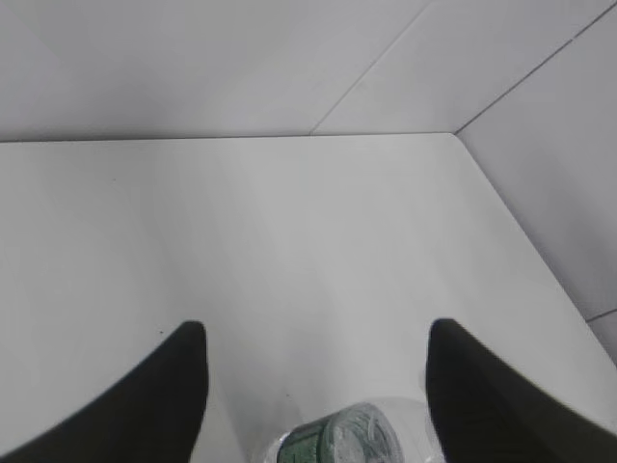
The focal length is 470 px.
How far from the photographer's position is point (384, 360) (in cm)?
46.7

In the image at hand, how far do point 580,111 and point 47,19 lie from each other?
2.372 ft

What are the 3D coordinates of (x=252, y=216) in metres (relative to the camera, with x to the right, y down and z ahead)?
(-0.055, 0.001, 0.459)

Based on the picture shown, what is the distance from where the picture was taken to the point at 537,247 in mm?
828

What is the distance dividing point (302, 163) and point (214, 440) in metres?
0.313

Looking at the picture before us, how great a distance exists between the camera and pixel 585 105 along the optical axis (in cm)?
72.3

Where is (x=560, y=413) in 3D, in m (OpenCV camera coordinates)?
(0.040, 0.031, 0.076)

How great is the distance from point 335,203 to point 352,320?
147 millimetres

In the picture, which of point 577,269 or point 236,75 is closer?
point 236,75

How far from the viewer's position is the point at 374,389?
1.444 feet

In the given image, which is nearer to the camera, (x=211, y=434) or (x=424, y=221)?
(x=211, y=434)

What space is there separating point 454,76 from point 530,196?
0.299 m

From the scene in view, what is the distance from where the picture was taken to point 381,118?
65.7 cm

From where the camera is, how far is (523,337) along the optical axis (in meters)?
0.645

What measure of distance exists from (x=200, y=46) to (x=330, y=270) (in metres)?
0.247

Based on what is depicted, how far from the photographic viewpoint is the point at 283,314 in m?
0.424

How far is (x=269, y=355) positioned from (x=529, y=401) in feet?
1.093

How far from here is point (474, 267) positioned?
664 millimetres

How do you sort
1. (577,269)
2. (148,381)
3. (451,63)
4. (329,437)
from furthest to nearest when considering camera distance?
(577,269) → (451,63) → (329,437) → (148,381)

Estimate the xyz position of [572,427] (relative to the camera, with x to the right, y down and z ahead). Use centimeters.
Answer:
(4.0, 3.2, 7.2)

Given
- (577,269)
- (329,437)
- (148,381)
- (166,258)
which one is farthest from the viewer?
(577,269)

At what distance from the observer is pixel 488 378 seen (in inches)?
3.38

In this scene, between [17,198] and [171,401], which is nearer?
[171,401]
